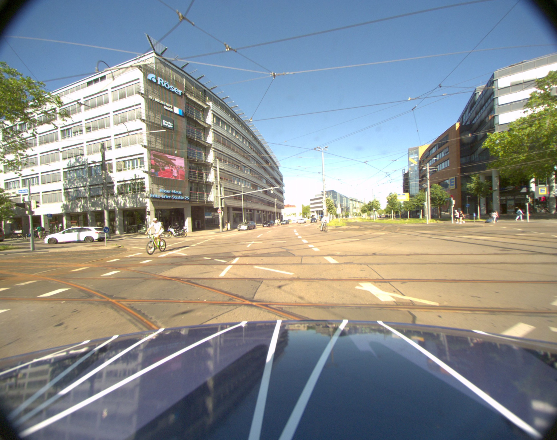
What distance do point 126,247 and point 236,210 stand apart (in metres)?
28.7

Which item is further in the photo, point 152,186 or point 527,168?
point 527,168

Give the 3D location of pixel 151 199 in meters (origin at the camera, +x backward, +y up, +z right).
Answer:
(-25.76, 3.02, -16.91)

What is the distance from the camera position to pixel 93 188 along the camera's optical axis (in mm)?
29216

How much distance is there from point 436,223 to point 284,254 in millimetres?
27595

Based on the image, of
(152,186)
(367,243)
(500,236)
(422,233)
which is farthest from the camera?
(152,186)

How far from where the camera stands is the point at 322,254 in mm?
8558

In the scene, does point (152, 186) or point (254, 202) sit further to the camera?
point (254, 202)

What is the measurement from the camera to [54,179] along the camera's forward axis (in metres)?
32.3

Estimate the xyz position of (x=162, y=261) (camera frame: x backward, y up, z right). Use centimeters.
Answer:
(-850, -171, -507)

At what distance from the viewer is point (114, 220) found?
1245 inches

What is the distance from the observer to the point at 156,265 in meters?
7.83

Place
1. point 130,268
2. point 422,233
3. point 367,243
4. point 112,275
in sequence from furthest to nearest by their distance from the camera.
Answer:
point 422,233 → point 367,243 → point 130,268 → point 112,275

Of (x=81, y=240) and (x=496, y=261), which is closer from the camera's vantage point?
(x=496, y=261)

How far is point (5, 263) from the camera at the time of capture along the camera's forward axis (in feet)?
30.6

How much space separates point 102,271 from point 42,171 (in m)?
43.6

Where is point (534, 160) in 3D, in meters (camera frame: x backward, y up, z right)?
(-26.59, 8.43, 34.60)

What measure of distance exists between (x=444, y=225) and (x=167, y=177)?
115ft

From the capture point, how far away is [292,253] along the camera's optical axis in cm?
903

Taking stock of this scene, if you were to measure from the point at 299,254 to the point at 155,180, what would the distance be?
84.5 ft

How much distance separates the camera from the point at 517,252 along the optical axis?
7.77 m

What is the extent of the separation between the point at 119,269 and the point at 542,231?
2572 centimetres

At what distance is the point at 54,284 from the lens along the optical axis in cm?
569
